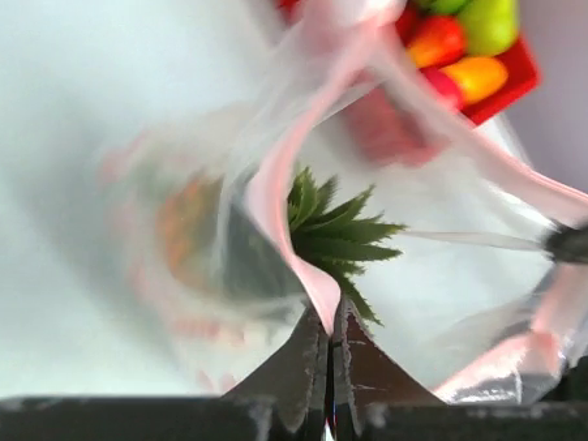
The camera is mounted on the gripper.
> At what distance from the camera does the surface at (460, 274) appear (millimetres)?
It's roughly 619 millimetres from the lens.
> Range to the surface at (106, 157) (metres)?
The camera is 0.44 metres from the surface at (106, 157).
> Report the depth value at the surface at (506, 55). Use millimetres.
653 millimetres, roughly.
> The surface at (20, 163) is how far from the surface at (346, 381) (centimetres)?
39 centimetres
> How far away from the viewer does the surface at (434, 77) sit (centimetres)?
It's about 56 centimetres away.
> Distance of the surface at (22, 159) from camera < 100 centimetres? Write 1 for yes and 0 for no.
1
